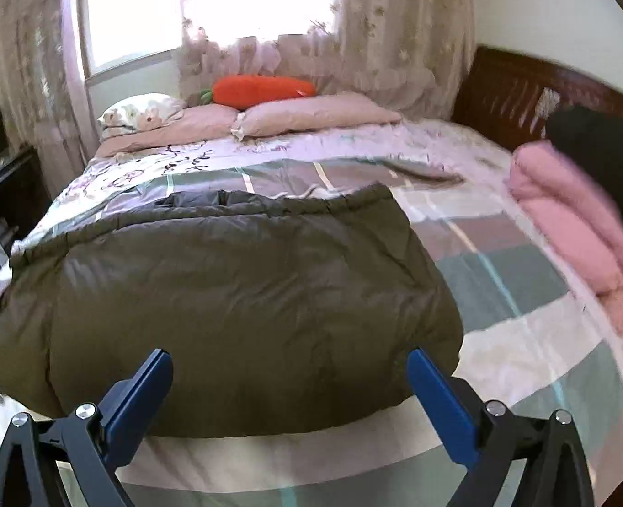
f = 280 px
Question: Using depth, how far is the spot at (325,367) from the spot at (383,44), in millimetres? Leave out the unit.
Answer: 1582

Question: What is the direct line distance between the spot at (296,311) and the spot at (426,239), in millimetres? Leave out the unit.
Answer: 367

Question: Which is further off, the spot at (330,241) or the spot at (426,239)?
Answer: spot at (426,239)

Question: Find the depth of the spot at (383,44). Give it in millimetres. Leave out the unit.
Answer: 1163

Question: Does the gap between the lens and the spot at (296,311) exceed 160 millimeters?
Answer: Yes.

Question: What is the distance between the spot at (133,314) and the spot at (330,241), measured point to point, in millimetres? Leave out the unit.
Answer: 201

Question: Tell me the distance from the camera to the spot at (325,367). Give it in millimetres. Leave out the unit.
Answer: 225

